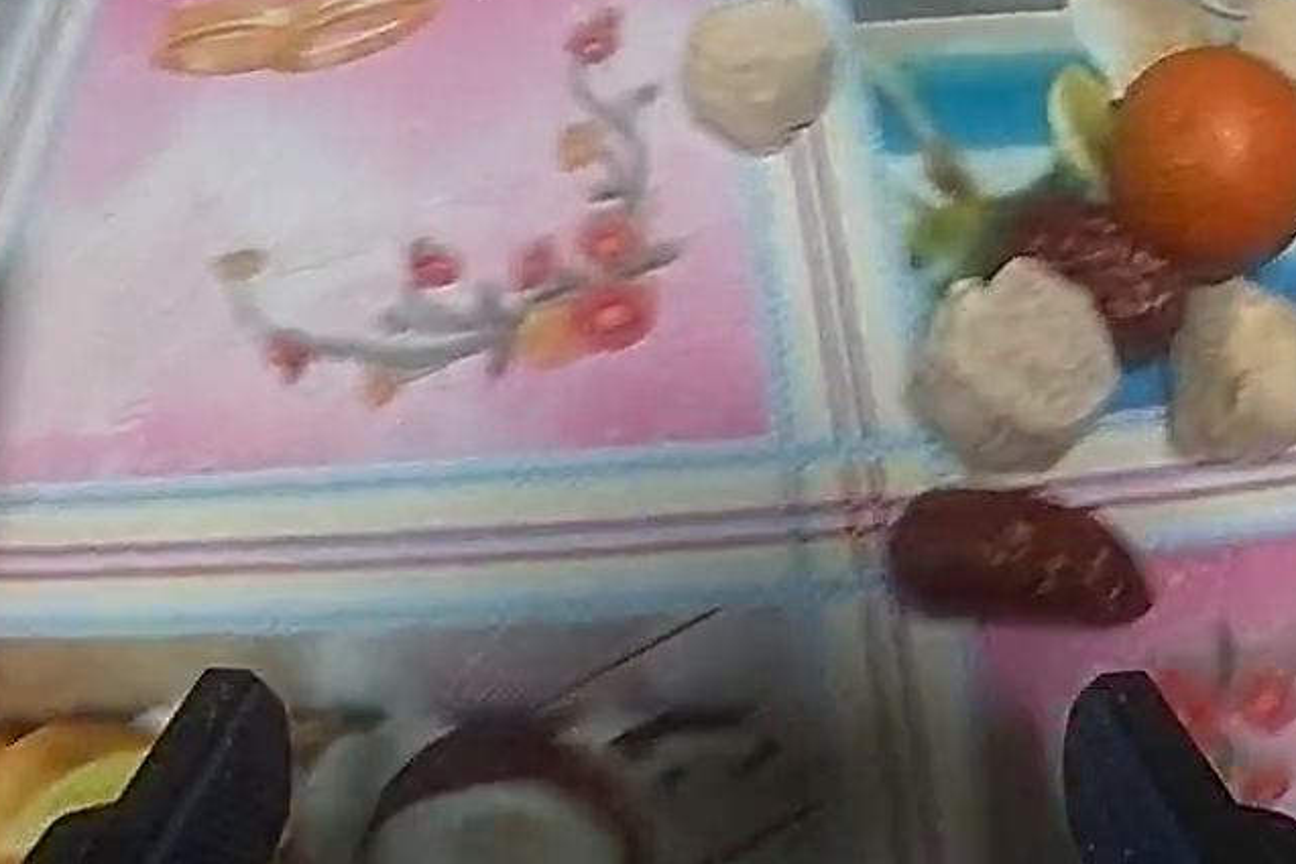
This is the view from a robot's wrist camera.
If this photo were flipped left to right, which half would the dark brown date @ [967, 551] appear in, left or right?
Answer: Left.
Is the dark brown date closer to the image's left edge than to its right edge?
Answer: No.
